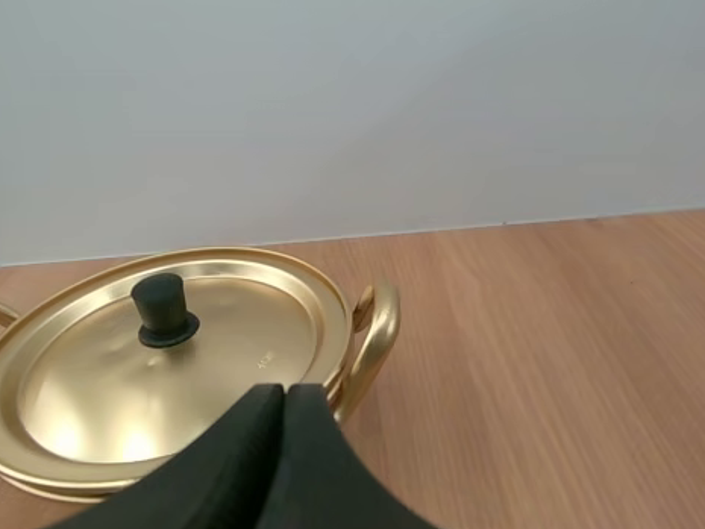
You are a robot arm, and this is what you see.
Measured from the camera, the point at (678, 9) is 41.8 cm away.
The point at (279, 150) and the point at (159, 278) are 23.1 cm apart.
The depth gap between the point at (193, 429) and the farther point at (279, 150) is 24.6 cm.
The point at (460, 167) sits 47.7 cm from the camera.
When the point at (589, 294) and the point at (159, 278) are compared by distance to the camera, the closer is the point at (159, 278).
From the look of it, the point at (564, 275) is 42.6 cm from the camera.
